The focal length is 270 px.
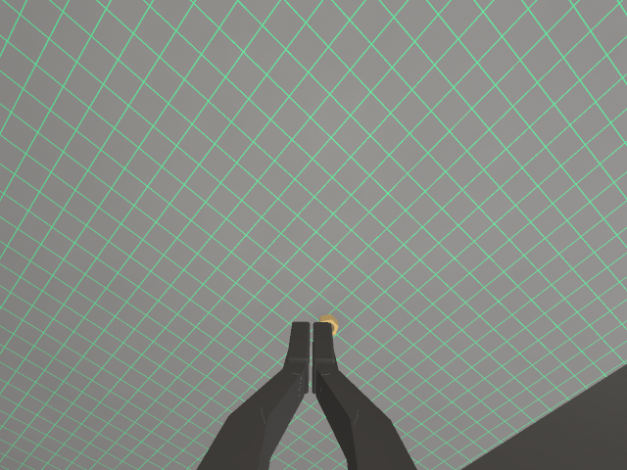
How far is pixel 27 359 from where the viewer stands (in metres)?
0.203

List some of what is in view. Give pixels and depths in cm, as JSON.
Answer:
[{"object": "nut", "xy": [332, 320], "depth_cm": 18.3}]

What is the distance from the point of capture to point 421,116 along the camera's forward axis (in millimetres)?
151

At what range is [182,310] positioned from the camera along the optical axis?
19.0 centimetres

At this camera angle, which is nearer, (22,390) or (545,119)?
(545,119)

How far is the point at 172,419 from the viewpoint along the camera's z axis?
0.221 metres

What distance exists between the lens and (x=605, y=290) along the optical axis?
182 mm

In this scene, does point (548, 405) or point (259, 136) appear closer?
point (259, 136)

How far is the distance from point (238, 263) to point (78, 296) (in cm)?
11.5

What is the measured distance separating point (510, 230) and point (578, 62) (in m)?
0.094

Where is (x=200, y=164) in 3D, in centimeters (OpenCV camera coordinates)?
(-6.7, -4.1, 15.9)

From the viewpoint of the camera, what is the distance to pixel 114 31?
0.140 m

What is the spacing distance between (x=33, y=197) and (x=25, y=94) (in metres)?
0.059

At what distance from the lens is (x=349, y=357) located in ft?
0.659

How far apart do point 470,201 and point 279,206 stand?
0.117 metres

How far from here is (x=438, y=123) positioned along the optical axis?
0.498ft

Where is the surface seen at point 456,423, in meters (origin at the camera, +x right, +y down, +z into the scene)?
(0.116, 0.154, 0.220)

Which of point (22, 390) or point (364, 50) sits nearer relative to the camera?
point (364, 50)
